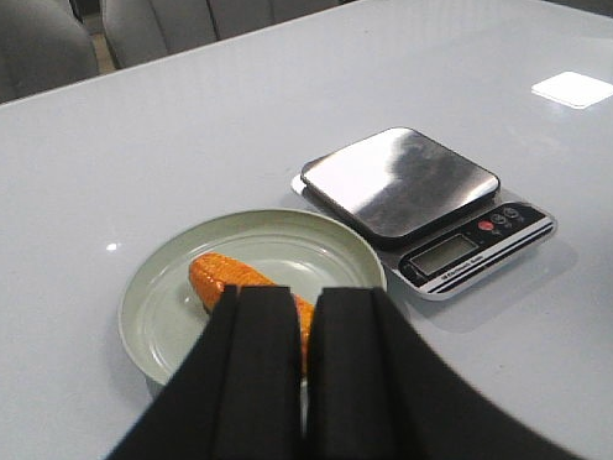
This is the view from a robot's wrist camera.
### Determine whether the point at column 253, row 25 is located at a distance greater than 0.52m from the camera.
yep

